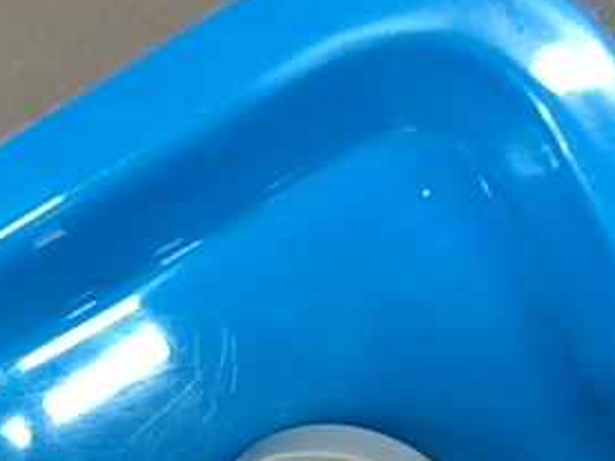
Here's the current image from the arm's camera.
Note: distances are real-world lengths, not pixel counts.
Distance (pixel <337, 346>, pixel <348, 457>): 0.9 inches.
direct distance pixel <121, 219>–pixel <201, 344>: 1.2 inches.
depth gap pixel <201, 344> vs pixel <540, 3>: 1.6 inches.
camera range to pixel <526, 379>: 5.7 inches.
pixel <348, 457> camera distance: 5.4 inches.
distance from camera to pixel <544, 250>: 5.4 inches.
